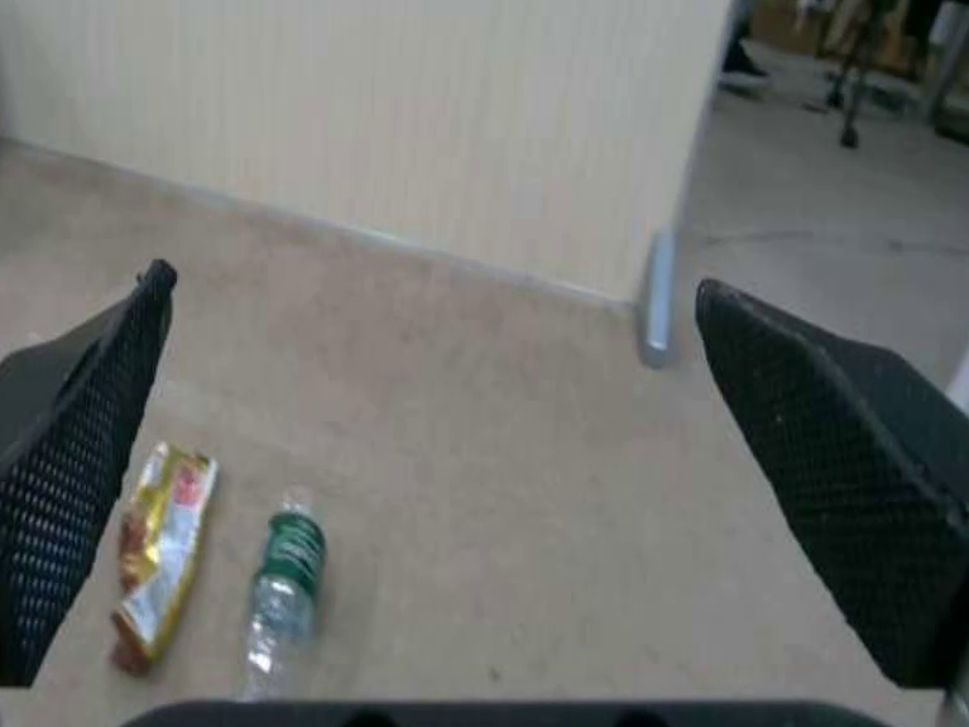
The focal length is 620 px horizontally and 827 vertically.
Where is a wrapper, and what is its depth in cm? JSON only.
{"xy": [162, 550], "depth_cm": 57.9}
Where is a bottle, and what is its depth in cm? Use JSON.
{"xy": [286, 582], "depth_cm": 52.1}
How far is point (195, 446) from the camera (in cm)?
70.3
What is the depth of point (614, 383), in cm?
90.3
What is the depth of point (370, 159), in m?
1.070
